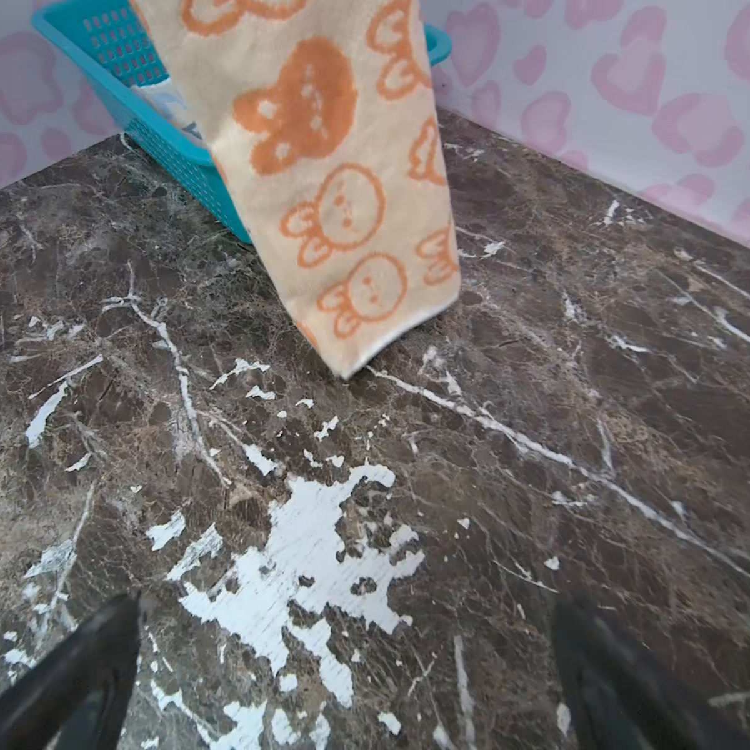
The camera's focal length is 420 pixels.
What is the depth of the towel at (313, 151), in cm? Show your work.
Actual size ≈ 11.3 cm
Edge pixels: (230, 193), (432, 92)
Size in pixels = √((432 - 230)² + (193 - 92)²) = 226 px
Distance from the camera = focal length × actual size / size in pixels = 420 × 11.3 / 226 = 21.0 cm
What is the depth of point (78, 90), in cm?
50.6
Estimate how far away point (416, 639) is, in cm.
22.6
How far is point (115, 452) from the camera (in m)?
0.29
